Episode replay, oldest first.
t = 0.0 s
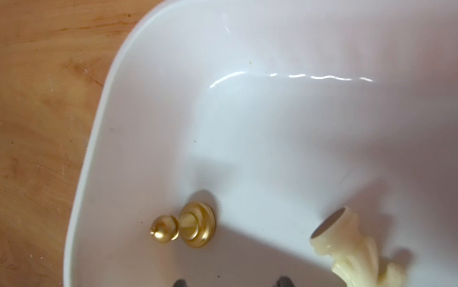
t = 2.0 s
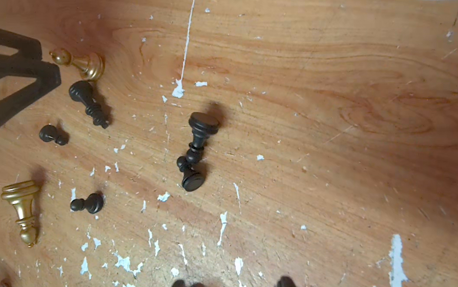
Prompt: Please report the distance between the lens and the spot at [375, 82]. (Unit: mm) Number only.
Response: 164

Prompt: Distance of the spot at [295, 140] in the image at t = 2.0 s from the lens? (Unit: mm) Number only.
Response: 182

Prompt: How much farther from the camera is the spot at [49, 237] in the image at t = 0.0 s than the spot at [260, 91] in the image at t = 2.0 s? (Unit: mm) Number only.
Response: 82

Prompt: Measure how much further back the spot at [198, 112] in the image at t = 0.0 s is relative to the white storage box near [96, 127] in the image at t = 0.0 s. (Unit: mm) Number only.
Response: 40

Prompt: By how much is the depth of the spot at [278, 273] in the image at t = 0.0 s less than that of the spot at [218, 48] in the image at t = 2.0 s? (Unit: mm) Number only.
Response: 53

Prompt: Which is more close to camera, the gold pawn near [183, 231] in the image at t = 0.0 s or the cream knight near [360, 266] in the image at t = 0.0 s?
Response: cream knight

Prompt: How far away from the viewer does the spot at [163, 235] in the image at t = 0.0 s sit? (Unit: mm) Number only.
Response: 157

